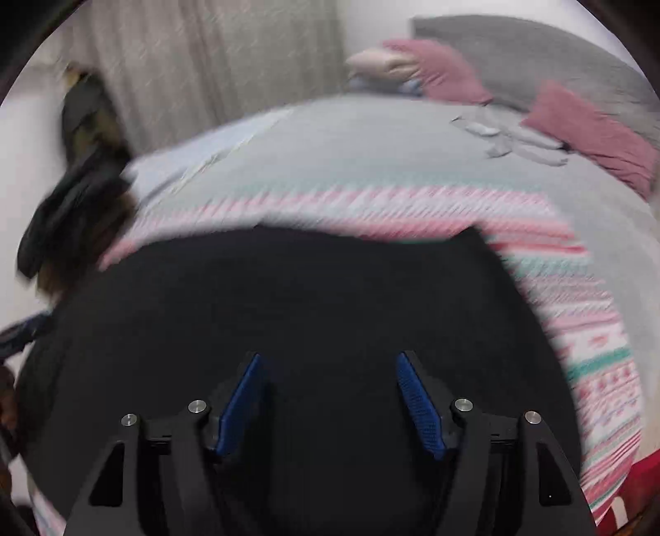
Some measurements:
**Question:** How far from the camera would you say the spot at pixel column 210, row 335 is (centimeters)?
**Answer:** 17.0 cm.

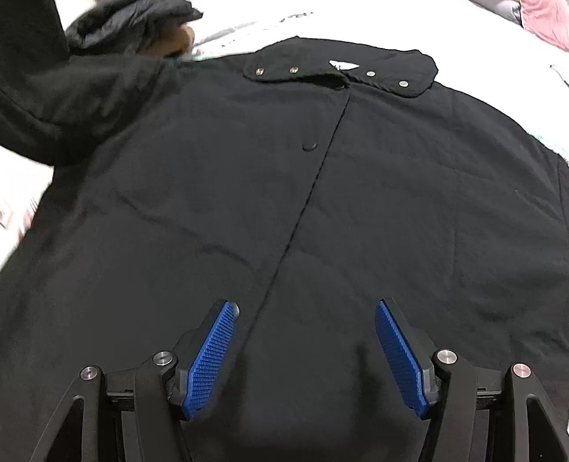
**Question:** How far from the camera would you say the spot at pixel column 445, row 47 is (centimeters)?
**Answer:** 37.7 cm.

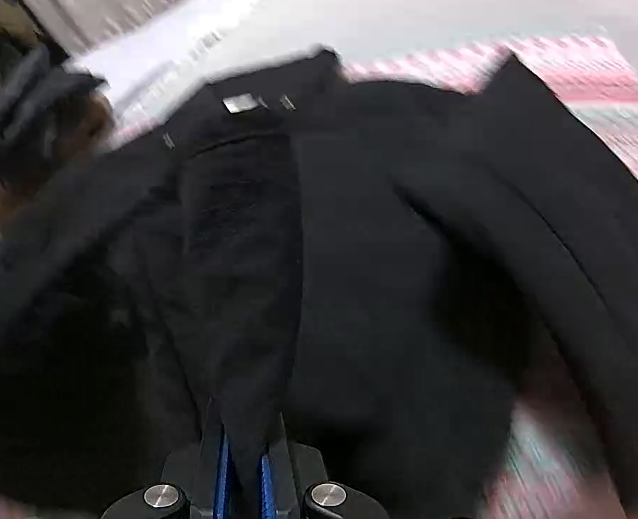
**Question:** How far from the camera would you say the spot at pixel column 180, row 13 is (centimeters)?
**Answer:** 131.6 cm.

